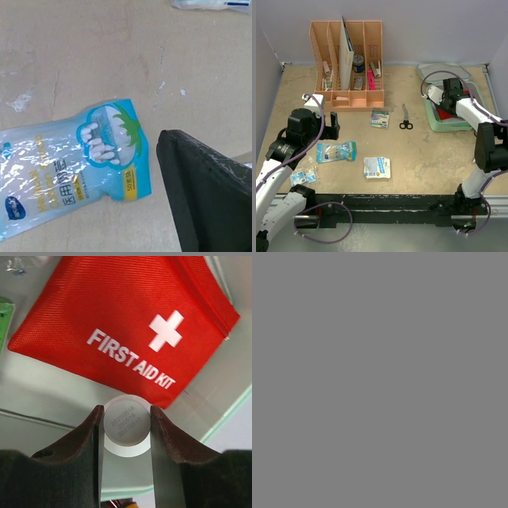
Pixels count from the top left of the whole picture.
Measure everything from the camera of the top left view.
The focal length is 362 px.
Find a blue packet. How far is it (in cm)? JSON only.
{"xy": [48, 180], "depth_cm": 31.2}
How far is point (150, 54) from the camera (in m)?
0.357
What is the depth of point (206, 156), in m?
0.114
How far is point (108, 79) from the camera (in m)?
0.349
